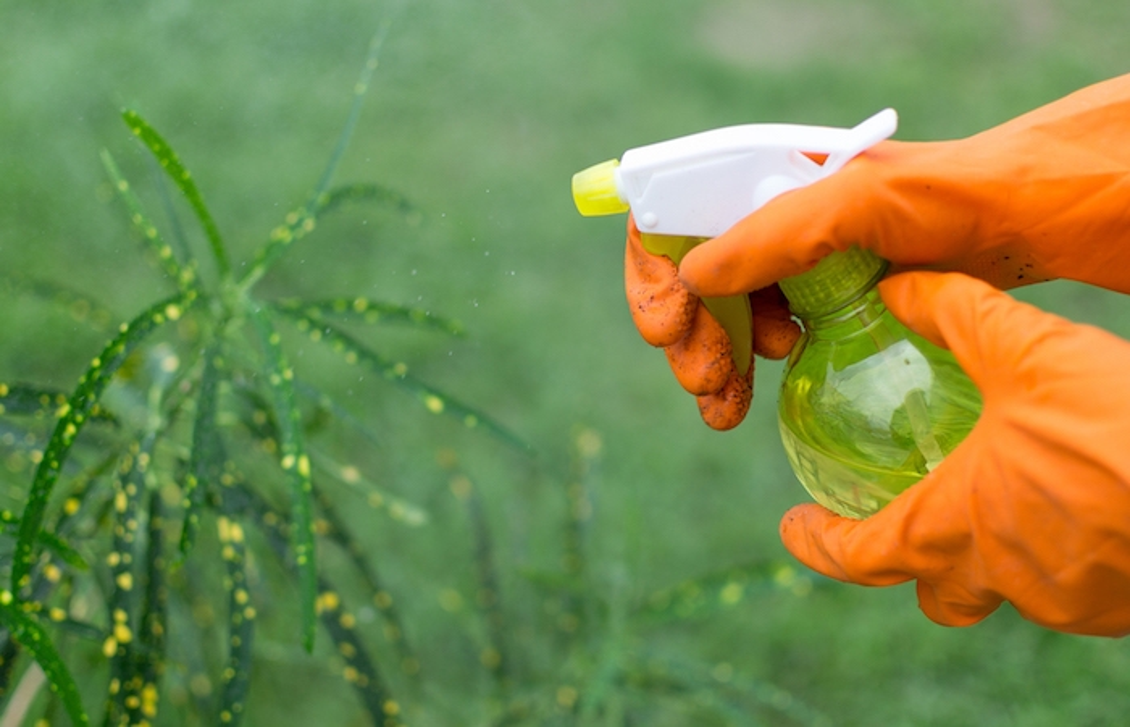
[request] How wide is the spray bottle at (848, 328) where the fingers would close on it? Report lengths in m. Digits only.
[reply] 0.09
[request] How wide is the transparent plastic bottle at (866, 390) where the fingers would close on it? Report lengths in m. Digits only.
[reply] 0.08
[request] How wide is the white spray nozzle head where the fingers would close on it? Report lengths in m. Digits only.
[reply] 0.03
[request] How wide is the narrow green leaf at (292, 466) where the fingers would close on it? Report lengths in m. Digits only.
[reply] 0.01
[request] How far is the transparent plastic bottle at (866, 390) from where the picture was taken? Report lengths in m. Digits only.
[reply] 0.40
